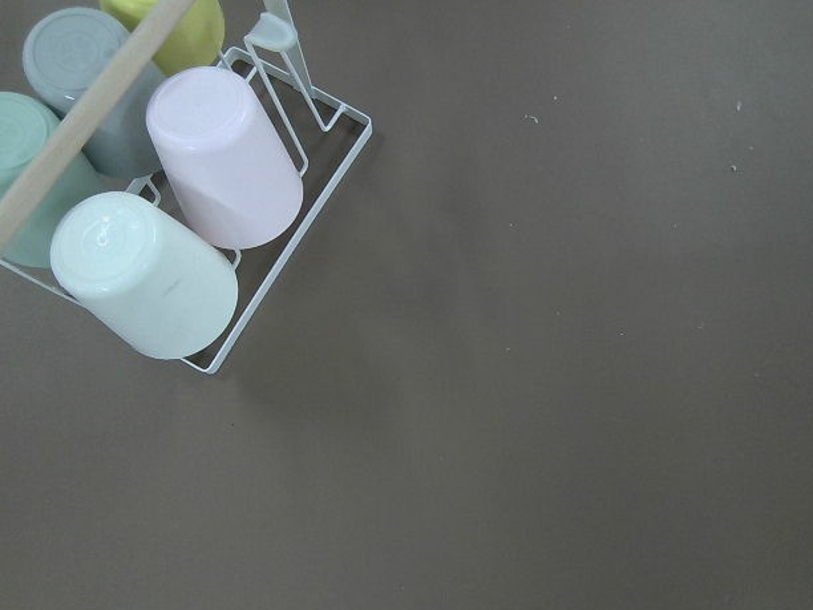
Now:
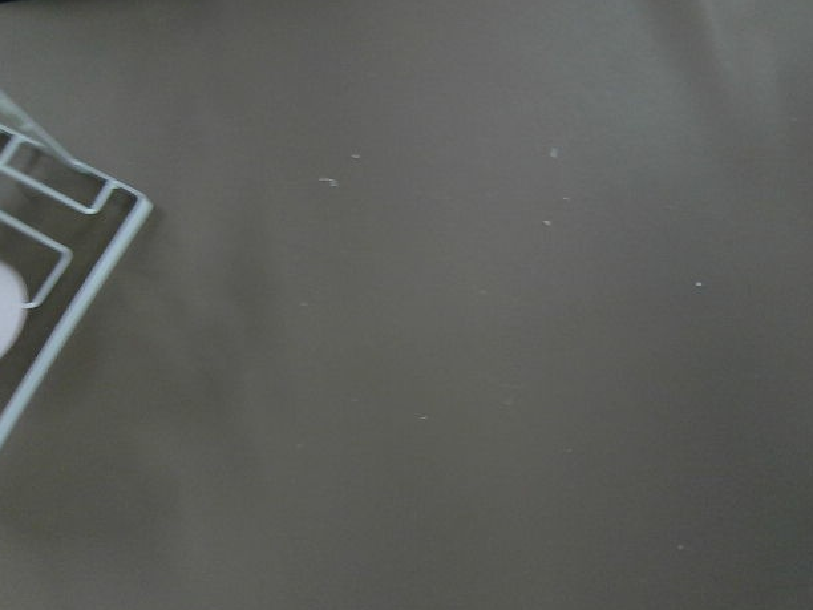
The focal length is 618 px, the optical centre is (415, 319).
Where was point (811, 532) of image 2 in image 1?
out of view
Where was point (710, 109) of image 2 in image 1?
out of view
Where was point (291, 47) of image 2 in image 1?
out of view
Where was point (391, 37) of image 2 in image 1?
out of view
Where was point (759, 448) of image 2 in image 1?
out of view
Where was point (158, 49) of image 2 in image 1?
out of view
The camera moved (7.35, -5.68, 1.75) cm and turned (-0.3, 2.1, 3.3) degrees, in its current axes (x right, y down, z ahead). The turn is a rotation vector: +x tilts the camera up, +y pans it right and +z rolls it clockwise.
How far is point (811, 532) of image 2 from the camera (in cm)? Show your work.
In image 1: out of view, so can't triangulate
Depth by eye ≈ 42.4 cm
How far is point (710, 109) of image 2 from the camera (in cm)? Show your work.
In image 1: out of view, so can't triangulate
Depth by eye ≈ 49.4 cm
